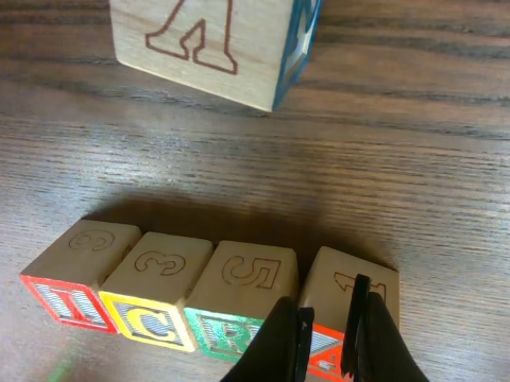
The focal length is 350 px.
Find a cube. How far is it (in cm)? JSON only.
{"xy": [249, 277], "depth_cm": 11.5}
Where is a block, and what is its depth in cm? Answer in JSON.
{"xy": [65, 275], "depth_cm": 11.9}
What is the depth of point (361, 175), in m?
0.10
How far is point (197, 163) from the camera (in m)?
0.11
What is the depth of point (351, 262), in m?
0.12
